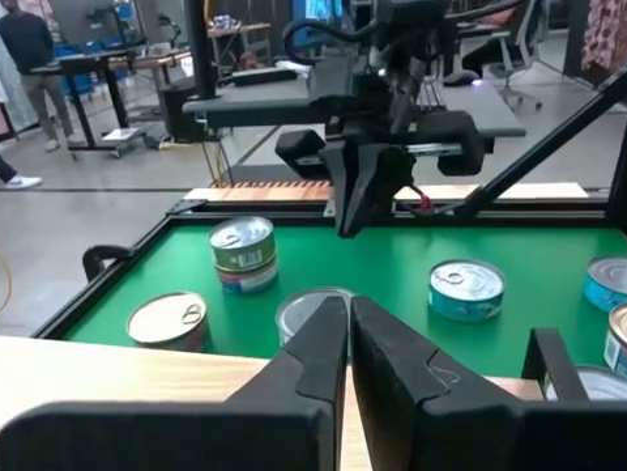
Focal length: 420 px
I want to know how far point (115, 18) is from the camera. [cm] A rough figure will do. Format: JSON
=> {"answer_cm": 400}
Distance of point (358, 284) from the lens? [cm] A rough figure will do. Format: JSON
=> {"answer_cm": 55}
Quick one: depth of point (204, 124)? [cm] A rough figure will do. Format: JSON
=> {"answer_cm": 108}
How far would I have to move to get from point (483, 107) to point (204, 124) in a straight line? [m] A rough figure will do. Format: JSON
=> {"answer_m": 0.70}
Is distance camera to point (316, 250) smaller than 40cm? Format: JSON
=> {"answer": false}
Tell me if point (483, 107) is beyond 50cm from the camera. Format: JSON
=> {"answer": true}
